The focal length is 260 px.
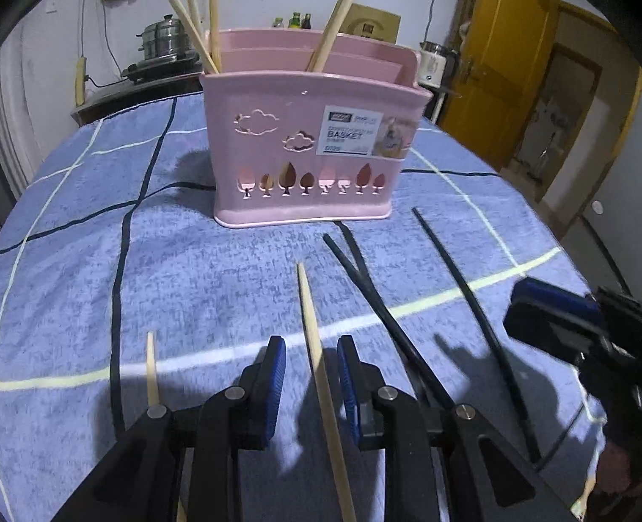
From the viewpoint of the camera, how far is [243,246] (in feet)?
0.550

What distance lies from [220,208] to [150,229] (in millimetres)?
57

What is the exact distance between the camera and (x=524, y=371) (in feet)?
0.444

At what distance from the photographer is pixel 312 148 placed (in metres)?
0.153

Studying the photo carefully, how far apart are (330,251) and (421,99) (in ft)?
0.402

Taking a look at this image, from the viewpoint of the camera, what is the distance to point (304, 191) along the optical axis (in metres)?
0.180

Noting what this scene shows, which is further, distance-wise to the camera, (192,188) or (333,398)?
(192,188)

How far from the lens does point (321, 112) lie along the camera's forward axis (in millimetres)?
135

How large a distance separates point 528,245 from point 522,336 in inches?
9.00

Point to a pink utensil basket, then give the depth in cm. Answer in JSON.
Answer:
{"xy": [304, 149], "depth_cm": 15.3}

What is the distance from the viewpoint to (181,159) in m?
0.235

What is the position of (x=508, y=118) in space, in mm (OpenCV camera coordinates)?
(1308, -1016, 1248)

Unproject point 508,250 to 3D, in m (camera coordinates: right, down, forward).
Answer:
(0.194, -0.014, 0.218)

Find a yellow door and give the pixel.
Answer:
(503, 65)

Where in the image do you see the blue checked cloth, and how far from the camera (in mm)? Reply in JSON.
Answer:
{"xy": [198, 285], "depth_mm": 145}

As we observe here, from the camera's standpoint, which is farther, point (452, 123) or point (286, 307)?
point (452, 123)

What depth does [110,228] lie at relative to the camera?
158 millimetres

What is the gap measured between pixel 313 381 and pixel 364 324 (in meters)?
0.045

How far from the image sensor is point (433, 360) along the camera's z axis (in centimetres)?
13.7

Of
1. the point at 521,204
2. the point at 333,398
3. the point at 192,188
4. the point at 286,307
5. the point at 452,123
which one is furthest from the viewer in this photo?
the point at 452,123

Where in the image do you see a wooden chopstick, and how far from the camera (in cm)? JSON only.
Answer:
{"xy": [317, 353], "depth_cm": 13.1}
